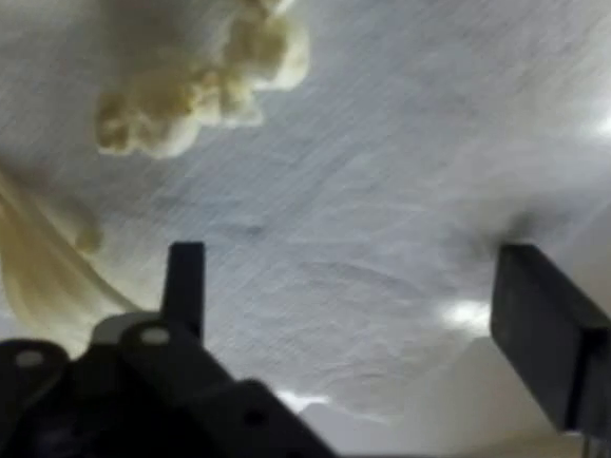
From where the camera stands, is the napkin at column 392, row 183 or the spot at pixel column 239, row 405 closer?
spot at pixel column 239, row 405
What depth does the camera see the spot at pixel column 317, row 364 at? Answer in mm. Number only.
195
In this picture, how far from the camera is the spot at pixel column 311, row 321? Answer in mm. Number only.
185
What's the distance from my viewpoint to the spot at pixel column 17, row 308? Answer in mm. Number only.
171
The spot at pixel column 414, row 213: more than 240mm from the lens or not? Reply YES or NO.
NO
How far does the spot at pixel column 406, row 322 lie from the point of view of this shot? Answer in mm. Number only.
186
